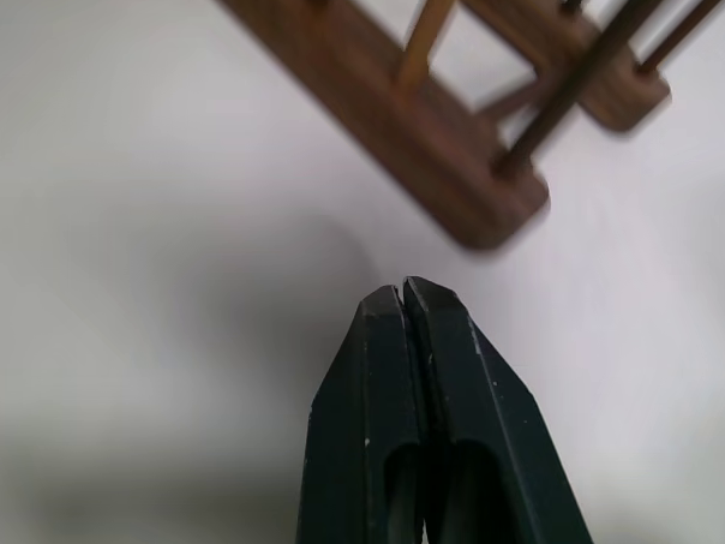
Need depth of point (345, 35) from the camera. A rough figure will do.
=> ~14 cm
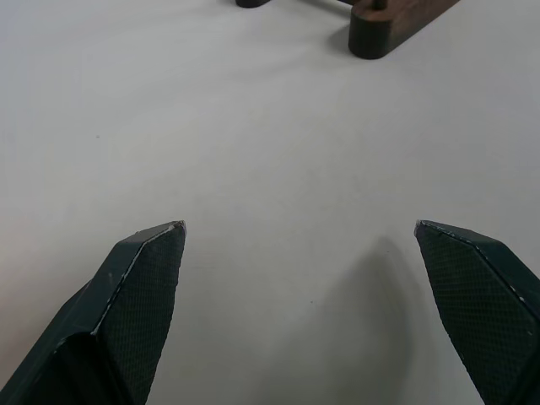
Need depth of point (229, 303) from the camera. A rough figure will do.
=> ~10 cm
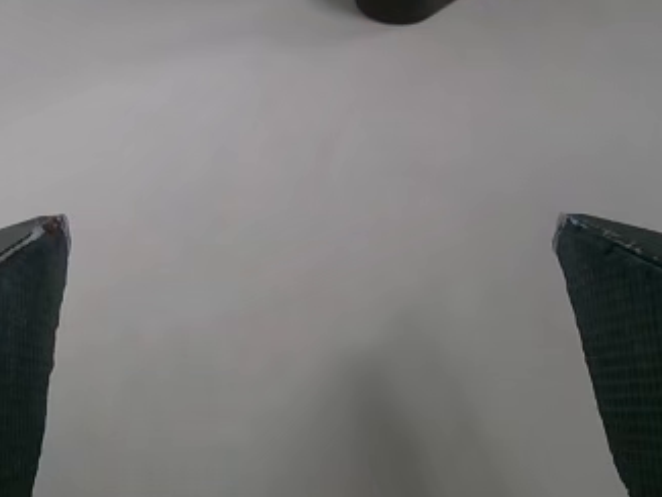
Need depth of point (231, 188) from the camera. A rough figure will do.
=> ~16 cm
